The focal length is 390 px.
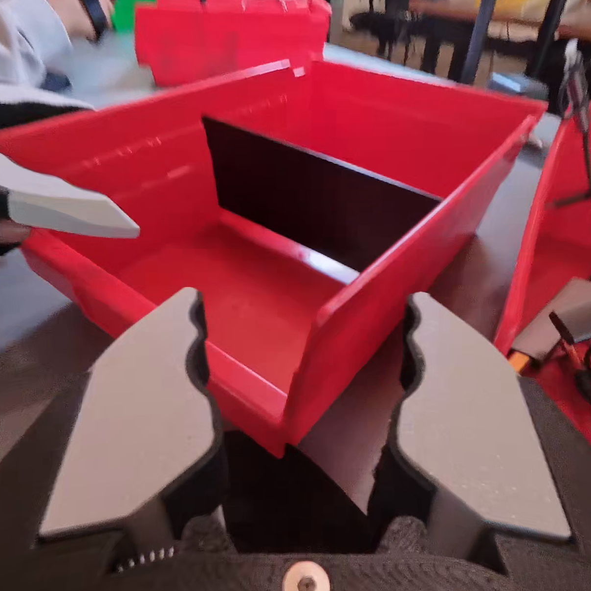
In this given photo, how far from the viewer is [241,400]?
0.154 metres

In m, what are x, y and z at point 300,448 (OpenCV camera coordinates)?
(0.003, 0.076, 0.191)

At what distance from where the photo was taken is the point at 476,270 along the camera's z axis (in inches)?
12.00

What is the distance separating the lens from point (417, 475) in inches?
2.60

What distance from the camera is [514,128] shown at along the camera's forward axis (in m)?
0.300

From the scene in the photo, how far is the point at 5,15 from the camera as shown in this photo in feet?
1.692

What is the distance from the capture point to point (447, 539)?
0.210 feet

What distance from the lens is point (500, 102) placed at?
0.980 ft

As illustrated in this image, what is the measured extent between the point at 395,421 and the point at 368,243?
0.199 m

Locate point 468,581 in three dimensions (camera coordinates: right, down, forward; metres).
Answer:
(0.022, 0.037, 0.048)

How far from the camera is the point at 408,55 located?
2.868 metres

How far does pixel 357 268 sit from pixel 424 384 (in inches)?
8.06

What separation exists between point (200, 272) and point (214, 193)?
77mm

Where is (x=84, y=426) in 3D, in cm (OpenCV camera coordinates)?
(-4.1, 2.5, 7.6)

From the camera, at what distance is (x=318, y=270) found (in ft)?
0.962

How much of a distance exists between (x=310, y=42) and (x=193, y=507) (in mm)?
699
